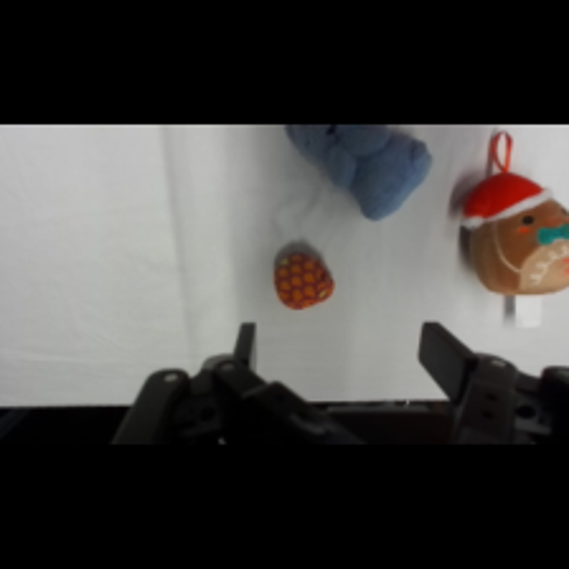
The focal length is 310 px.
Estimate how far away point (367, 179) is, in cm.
28.4
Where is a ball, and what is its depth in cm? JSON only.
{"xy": [303, 278], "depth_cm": 34.0}
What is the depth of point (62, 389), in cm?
46.1
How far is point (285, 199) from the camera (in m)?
0.35
